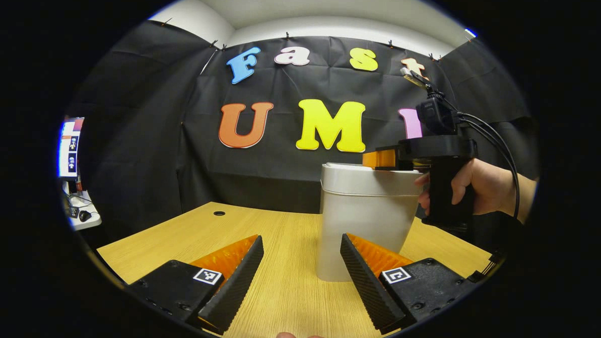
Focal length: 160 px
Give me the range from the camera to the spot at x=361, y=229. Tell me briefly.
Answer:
Approximately 23.7 centimeters.
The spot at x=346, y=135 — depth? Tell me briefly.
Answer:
It's about 72.1 centimeters away.
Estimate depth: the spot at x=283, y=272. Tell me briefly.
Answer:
Looks like 29.5 centimeters.
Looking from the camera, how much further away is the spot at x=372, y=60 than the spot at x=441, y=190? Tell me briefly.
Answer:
By about 58.4 centimeters.
